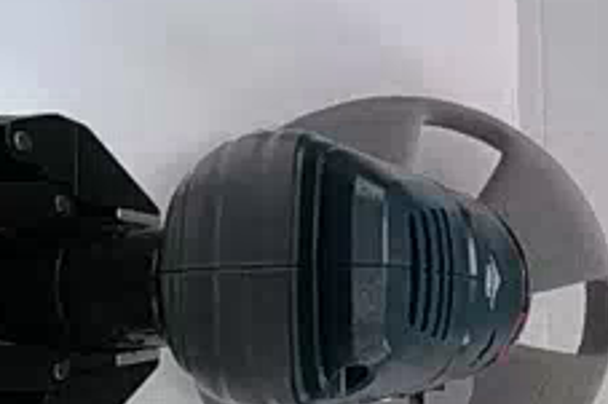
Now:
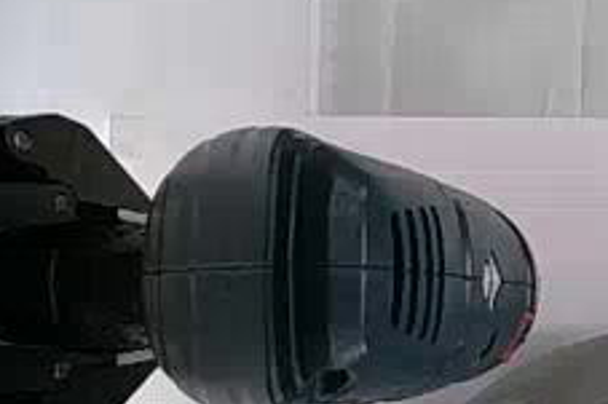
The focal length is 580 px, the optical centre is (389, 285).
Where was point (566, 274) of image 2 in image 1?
[296, 76]
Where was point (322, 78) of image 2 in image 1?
out of view
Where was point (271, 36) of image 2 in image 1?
out of view
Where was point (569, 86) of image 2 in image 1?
out of view
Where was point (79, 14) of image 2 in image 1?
out of view
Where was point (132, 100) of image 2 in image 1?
out of view
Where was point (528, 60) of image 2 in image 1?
out of view
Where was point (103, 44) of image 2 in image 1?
out of view
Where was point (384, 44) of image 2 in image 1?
out of view
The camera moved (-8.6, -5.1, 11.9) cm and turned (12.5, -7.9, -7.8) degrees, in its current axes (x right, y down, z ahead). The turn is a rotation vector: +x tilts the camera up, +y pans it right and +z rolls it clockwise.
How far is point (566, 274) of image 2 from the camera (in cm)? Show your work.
Match in image 1: (296, 76)
Lens distortion: small
Corrected for the turn = (296, 76) rotated by (-12.5, 7.9, 7.8) degrees = (399, 207)
Parallax in x = 399 - 566 = -167 px
Pixels from centre = 399 - 389 = 10 px
Depth = (focal length * move right - pixels from centre * move ahead) / parallax = (580 * (-8.6) - 10 * 11.9) / (-167) = (-4988 - 119) / (-167) = -5107 / (-167) = 30.6 cm
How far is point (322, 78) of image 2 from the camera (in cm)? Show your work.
Match in image 1: out of view, so can't triangulate
Estimated depth ≈ 86.5 cm
